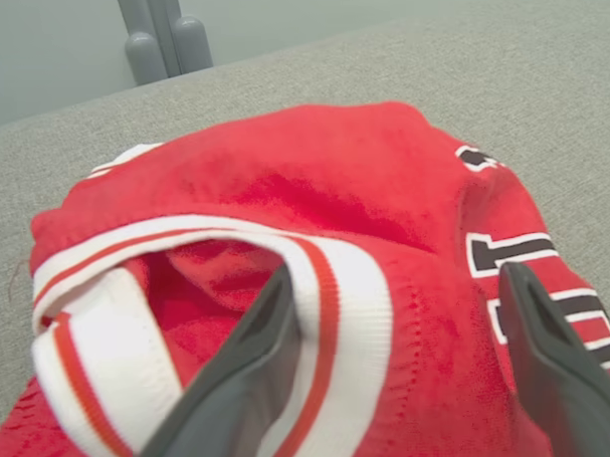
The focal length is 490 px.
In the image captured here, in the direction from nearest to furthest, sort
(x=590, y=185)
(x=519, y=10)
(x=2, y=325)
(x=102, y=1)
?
(x=2, y=325) < (x=590, y=185) < (x=519, y=10) < (x=102, y=1)

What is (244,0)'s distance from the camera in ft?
2.251

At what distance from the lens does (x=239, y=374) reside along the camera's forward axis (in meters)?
0.082

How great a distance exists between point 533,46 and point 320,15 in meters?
0.438

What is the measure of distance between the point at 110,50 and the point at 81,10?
2.10 inches

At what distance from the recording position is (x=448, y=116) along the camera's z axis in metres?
0.311

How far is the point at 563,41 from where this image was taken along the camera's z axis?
38.2 centimetres

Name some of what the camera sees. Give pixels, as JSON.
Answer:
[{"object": "garment", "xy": [351, 166]}]

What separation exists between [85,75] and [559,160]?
574mm

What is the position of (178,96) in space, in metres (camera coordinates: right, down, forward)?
(-0.077, -0.081, 0.324)

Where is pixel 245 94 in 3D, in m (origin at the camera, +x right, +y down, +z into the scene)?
(-0.036, -0.083, 0.319)

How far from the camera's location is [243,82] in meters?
0.329

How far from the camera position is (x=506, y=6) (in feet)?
1.384

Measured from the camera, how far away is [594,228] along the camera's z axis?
247 millimetres

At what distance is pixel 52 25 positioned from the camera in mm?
597

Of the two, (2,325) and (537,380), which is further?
(2,325)

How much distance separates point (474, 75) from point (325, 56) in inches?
4.24

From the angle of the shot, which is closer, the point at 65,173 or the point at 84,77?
the point at 65,173
